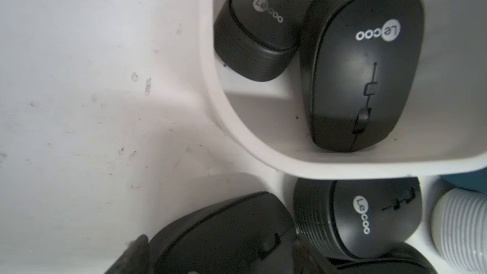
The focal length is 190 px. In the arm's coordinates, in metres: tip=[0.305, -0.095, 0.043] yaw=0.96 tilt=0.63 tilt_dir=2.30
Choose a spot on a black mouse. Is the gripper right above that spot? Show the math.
Black mouse: at (214, 262)
Spot straight below the gripper: (218, 238)
Error right in the picture ≈ -0.003 m
Error up in the picture ≈ -0.010 m
Picture right, in the arm's axes = (cos(yaw), sin(yaw)) = (cos(0.96), sin(0.96)) = (0.574, 0.819)
Picture up, in the arm's axes = (-sin(yaw), cos(yaw)) = (-0.819, 0.574)
Move = error right * picture right + error up * picture up = -0.003 * (0.574, 0.819) + (-0.010) * (-0.819, 0.574) = (0.006, -0.008) m
New position = tip + move = (0.305, -0.095) + (0.006, -0.008) = (0.311, -0.103) m
Distance to move = sqrt(0.006^2 + (-0.008)^2) = 0.010 m
Lined up (within 0.02 m)? 0.010 < 0.02, so yes
